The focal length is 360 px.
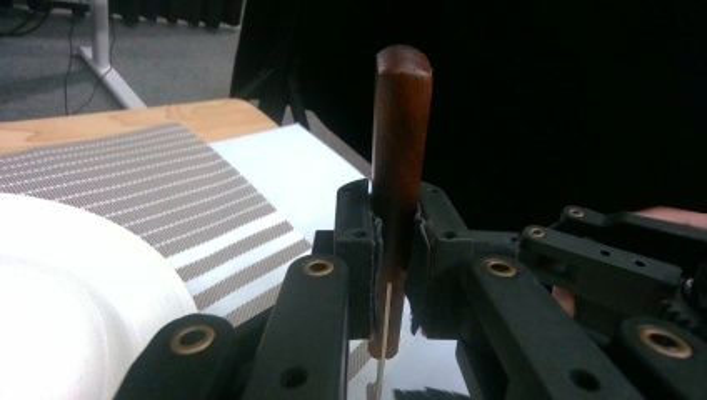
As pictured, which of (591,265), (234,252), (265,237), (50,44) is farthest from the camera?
(50,44)

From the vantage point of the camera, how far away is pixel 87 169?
271 mm

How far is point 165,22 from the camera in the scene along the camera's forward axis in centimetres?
202.7

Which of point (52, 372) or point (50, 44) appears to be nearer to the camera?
point (52, 372)

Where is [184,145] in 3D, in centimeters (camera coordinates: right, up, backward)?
(-15.5, 5.0, -32.9)

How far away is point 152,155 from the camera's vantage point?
0.999ft

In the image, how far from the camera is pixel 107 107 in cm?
130.2

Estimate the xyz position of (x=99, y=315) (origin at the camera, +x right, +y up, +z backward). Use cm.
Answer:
(-12.4, -5.6, -17.5)

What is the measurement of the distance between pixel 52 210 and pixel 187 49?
2.02 m

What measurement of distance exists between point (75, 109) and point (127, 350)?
4.643 feet

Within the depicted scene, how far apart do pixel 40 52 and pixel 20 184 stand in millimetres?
1606

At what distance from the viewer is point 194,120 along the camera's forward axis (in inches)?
15.62

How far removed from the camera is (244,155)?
1.146 feet

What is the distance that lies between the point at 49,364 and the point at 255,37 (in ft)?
4.13

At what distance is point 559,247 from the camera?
132 mm

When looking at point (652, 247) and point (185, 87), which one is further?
point (185, 87)

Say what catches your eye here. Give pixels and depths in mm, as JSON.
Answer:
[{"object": "brown wooden handle", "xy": [401, 142], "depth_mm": 86}]

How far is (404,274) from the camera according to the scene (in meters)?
0.10
